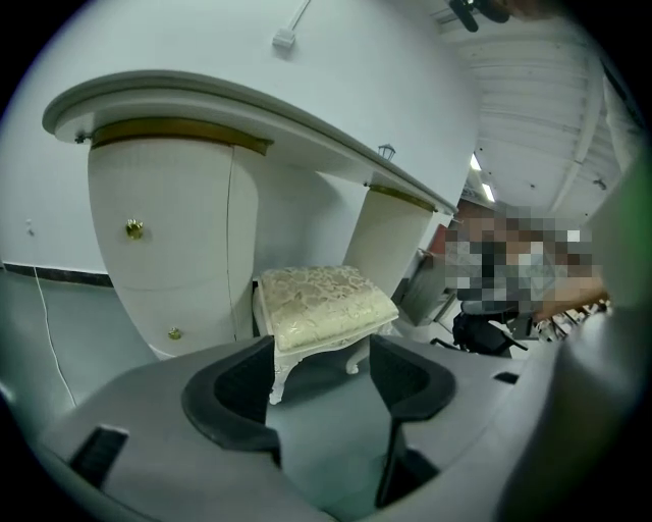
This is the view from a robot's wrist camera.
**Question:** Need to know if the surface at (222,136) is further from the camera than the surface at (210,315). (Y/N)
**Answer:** N.

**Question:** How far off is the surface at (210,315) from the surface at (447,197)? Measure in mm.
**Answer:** Somewhere around 1974 millimetres.

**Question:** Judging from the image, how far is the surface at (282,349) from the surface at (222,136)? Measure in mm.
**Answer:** About 359 millimetres.

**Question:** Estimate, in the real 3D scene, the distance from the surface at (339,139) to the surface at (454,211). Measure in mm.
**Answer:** Roughly 513 millimetres.

